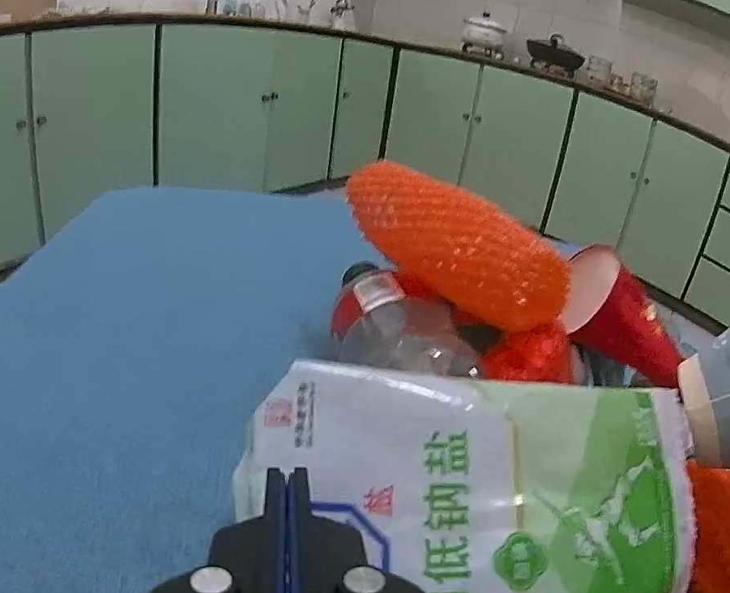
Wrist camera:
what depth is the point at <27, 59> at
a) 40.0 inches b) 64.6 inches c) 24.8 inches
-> a)
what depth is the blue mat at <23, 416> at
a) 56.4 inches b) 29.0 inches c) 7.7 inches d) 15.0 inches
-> c)
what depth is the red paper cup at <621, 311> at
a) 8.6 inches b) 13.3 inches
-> a)
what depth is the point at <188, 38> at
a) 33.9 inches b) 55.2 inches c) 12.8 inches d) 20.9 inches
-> b)
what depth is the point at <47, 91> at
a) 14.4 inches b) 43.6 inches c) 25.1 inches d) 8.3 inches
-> b)
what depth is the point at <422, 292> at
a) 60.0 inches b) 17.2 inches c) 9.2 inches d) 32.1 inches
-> c)
